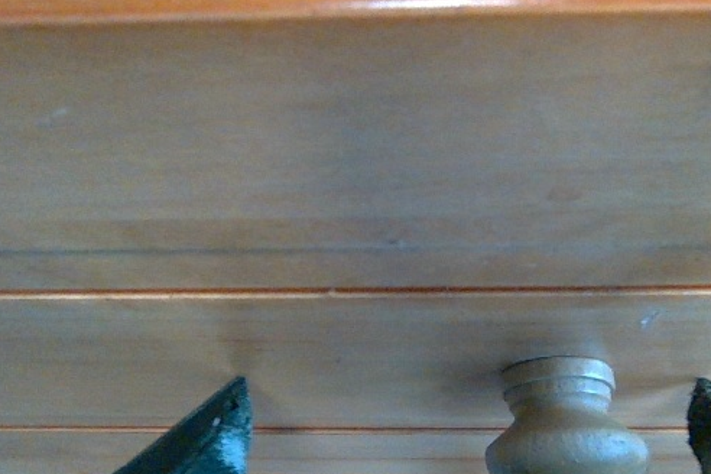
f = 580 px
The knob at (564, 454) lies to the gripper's right.
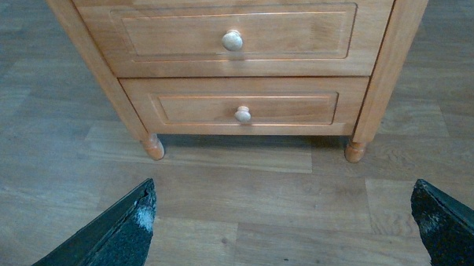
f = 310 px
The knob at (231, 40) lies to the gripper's left.
